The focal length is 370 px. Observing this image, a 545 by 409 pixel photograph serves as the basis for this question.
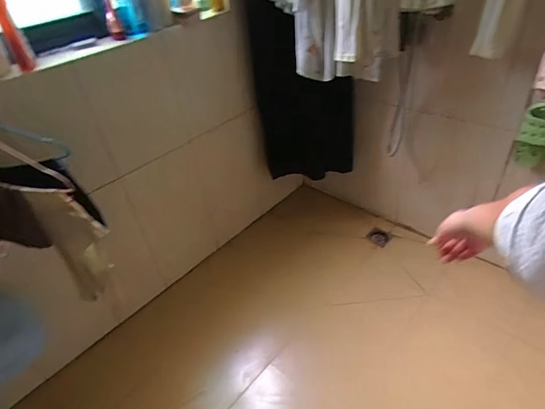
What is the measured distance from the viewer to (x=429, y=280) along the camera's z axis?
145.6 centimetres

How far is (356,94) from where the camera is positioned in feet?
4.222

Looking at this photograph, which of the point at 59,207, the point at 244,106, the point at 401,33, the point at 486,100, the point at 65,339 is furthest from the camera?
the point at 244,106

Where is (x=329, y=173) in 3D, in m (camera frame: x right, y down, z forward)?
(0.253, -0.137, 1.639)

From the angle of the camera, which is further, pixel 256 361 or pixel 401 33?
pixel 256 361

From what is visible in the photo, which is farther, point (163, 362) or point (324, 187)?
point (324, 187)

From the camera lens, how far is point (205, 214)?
1641 millimetres

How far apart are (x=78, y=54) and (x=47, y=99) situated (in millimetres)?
170

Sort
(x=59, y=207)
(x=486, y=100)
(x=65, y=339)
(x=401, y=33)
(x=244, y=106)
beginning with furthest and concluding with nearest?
(x=244, y=106), (x=65, y=339), (x=486, y=100), (x=401, y=33), (x=59, y=207)

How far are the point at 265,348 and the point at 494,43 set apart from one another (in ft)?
3.863

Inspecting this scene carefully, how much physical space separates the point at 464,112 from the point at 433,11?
364 millimetres

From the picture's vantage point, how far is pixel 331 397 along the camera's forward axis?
122.4 centimetres

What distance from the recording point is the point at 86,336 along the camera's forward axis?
1.355 metres

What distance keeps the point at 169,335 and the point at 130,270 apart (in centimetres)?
29.8

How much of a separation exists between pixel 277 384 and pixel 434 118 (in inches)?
41.22

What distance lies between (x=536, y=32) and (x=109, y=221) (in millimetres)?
1439

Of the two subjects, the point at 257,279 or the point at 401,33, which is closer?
the point at 401,33

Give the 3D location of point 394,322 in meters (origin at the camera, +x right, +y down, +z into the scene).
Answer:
(0.457, 0.445, 1.380)

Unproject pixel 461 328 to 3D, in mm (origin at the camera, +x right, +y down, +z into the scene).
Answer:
(676, 442, 1313)

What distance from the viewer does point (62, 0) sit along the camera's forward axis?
1123 millimetres

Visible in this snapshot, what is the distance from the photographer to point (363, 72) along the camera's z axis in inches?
46.32

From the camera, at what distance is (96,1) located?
3.623ft

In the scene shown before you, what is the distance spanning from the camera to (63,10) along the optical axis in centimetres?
114.4
